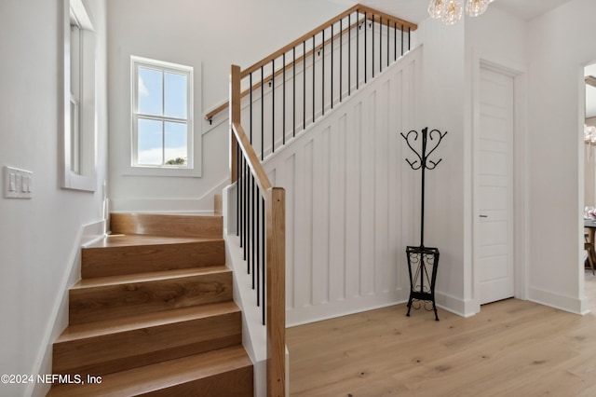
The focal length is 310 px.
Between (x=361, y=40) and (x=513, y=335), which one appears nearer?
(x=513, y=335)

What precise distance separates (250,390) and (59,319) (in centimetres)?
111

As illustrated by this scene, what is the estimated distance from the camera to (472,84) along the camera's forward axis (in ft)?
10.0

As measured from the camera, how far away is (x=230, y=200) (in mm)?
2432

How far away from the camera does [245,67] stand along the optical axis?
3.74 m

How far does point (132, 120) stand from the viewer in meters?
3.34

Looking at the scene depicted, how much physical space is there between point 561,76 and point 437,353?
3.08 metres

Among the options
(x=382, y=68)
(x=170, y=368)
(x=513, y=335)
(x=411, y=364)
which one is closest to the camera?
(x=170, y=368)

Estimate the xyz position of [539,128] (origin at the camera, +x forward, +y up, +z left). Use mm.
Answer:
(3348, 767, -2637)

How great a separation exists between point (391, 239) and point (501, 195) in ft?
4.45

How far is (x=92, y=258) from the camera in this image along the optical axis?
2078 mm

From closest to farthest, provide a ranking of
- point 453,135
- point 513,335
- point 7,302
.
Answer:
point 7,302
point 513,335
point 453,135

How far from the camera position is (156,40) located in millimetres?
3363

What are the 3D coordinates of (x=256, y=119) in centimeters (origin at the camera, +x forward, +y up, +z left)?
(370, 95, 50)

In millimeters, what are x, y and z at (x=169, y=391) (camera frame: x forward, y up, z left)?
(1526, -961, 642)

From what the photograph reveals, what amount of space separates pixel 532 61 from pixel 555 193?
150 centimetres

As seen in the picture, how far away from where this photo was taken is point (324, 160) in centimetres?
294

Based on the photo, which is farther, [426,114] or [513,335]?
[426,114]

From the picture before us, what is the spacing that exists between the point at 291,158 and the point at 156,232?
1.37m

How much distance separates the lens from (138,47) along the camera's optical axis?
10.8ft

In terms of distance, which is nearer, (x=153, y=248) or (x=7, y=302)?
(x=7, y=302)

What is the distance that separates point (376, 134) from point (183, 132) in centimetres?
219

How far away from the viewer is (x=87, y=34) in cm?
256
